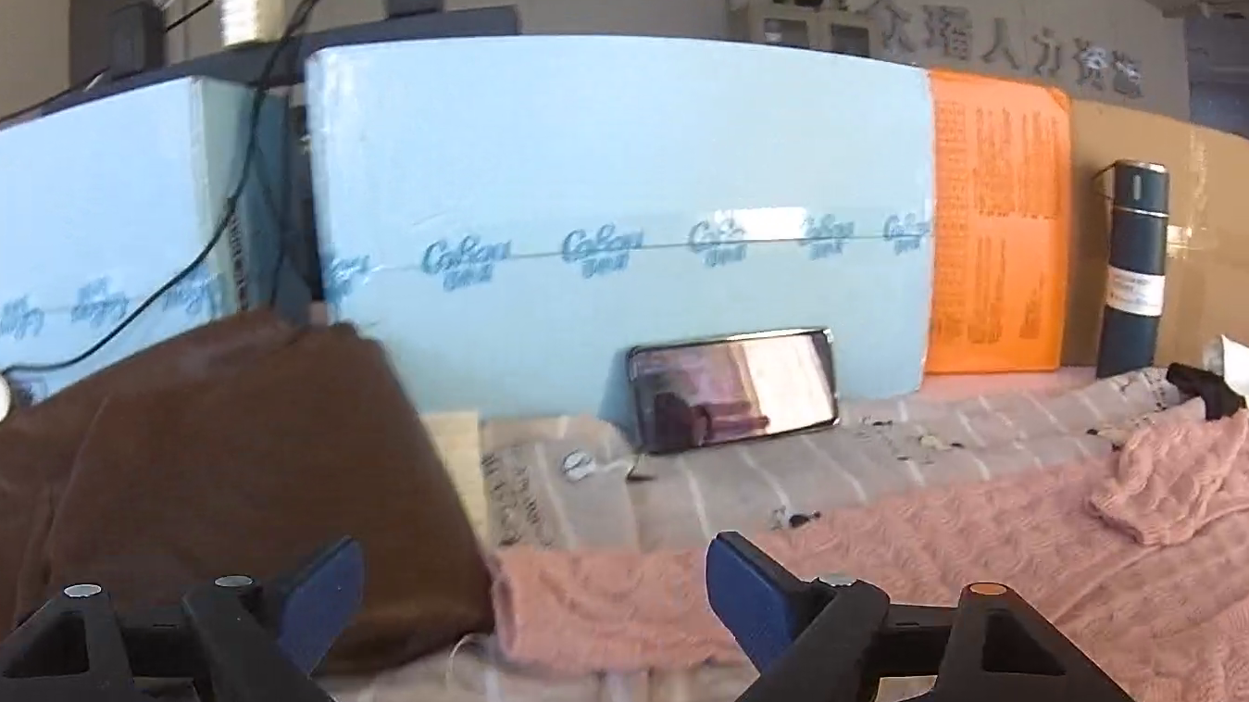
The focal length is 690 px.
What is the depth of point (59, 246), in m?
0.402
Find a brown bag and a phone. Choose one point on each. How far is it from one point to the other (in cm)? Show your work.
Brown bag: at (243, 444), depth ≈ 30.7 cm
Phone: at (747, 385), depth ≈ 47.0 cm
Gap in the image plane ≈ 28.7 cm
Depth gap = 47.0 - 30.7 = 16.3 cm
Total distance = sqrt(gap in the image plane^2 + depth gap^2) = sqrt(28.7^2 + 16.3^2) = 33.0 cm
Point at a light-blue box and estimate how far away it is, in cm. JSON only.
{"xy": [531, 209], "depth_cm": 42.2}
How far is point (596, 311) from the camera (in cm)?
44.9
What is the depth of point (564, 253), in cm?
43.4
